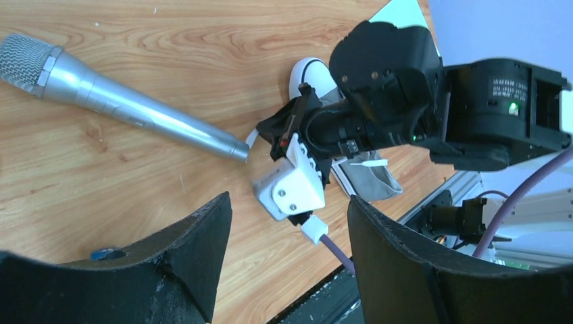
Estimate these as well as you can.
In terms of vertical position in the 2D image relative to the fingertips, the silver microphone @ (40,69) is further up.
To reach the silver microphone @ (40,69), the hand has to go left.
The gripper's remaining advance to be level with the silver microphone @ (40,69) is 12.3 centimetres.
